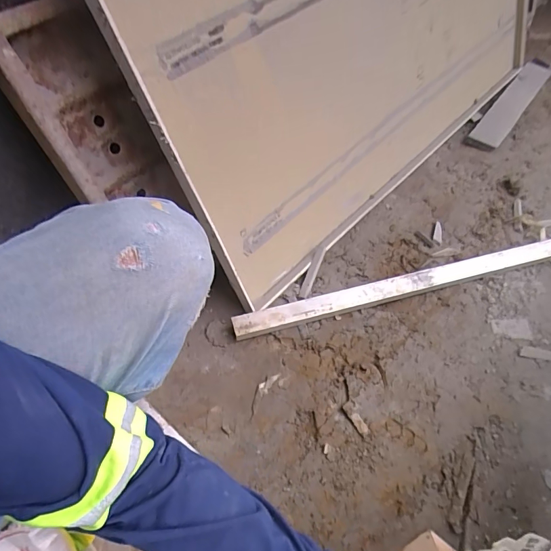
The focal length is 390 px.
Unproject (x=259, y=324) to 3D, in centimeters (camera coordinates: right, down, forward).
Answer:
(-2.7, 9.2, 70.1)

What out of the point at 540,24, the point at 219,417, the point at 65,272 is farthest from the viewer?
the point at 540,24

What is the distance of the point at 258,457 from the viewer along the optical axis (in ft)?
1.970

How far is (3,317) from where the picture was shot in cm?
26.9

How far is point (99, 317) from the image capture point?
0.284 metres

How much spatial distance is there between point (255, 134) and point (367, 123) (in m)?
0.290

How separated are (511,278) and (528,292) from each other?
43 mm

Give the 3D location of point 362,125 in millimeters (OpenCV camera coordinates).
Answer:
(182, -308, 854)

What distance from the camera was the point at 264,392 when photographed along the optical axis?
65.8cm

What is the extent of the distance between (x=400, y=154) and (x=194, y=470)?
33.51 inches

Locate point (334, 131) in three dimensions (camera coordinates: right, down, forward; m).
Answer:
(0.118, -0.281, 0.812)

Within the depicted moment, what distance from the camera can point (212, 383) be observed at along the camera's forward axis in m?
0.660

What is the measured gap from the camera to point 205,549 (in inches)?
11.83

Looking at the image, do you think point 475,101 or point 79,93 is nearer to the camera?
point 79,93

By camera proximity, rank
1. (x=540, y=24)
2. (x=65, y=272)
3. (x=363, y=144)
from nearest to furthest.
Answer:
(x=65, y=272) → (x=363, y=144) → (x=540, y=24)

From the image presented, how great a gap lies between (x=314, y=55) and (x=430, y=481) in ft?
2.371

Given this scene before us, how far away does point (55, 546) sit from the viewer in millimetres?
413

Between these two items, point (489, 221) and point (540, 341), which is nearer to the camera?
point (540, 341)

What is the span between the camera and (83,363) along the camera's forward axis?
294 mm

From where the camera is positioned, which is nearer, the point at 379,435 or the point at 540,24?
the point at 379,435

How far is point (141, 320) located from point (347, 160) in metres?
0.664

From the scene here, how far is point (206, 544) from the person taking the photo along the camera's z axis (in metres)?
0.301

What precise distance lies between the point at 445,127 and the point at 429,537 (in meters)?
0.957
